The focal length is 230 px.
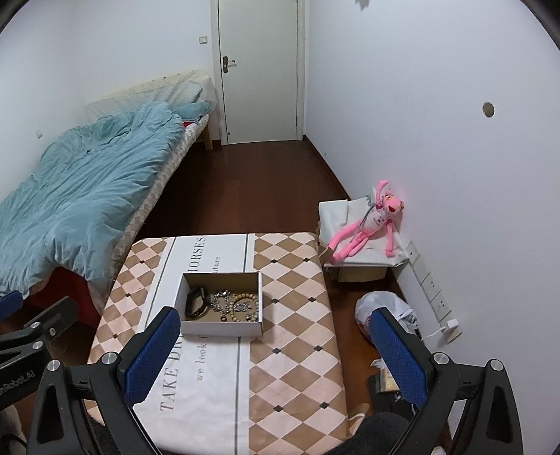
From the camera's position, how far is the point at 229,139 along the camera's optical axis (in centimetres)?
244.3

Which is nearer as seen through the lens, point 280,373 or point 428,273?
point 280,373

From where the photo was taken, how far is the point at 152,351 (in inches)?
2.88

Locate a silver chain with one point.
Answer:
(222, 301)

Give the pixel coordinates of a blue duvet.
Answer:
[71, 199]

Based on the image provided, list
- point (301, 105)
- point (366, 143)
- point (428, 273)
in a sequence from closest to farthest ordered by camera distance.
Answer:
point (428, 273) → point (366, 143) → point (301, 105)

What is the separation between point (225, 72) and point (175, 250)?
6.971 ft

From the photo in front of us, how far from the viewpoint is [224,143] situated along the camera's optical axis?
2.462m

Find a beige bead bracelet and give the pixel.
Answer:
[244,303]

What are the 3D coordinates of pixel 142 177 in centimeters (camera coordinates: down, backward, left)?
(-21.6, -80.8, 56.0)

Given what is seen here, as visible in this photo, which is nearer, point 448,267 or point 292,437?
point 292,437

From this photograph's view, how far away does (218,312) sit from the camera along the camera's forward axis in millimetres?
469

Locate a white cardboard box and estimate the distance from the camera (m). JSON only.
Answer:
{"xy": [222, 328], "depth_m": 0.397}

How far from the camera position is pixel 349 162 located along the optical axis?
1.419 metres

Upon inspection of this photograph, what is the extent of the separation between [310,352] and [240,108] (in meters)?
2.419

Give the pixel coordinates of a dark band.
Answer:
[196,301]

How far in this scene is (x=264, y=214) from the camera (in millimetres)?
1472

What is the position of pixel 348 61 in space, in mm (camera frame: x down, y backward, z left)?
(-1045, -1121, -428)

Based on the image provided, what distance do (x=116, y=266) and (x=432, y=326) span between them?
3.780 feet

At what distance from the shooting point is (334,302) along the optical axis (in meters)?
0.980

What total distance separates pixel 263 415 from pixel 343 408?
0.479 ft

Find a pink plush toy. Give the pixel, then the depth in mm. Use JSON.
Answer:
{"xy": [369, 223], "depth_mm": 974}

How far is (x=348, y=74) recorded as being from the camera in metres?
1.162
